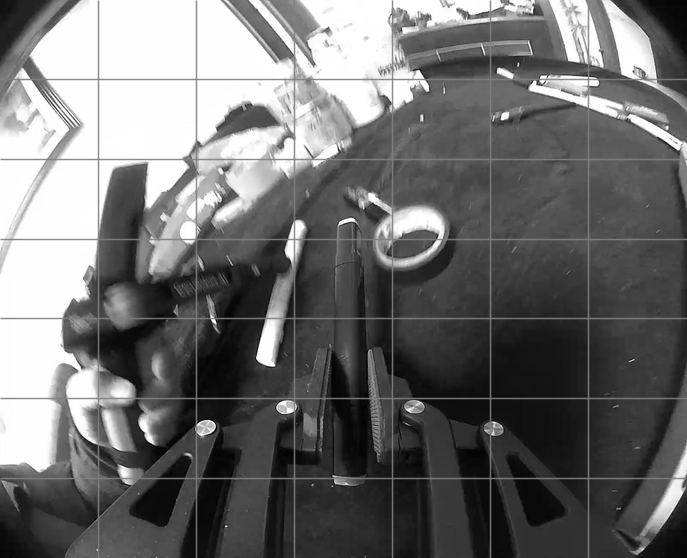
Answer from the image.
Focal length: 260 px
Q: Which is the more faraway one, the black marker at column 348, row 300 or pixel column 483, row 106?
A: Pixel column 483, row 106.
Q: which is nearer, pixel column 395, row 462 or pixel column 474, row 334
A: Pixel column 395, row 462.
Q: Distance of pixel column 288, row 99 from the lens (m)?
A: 0.290 m.
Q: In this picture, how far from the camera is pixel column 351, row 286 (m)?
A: 0.135 m.
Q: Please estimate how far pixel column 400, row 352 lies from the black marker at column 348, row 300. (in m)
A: 0.045 m.
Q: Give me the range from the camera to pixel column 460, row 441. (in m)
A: 0.064 m.
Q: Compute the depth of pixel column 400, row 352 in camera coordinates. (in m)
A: 0.145 m.
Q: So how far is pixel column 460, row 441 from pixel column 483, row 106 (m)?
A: 0.362 m.
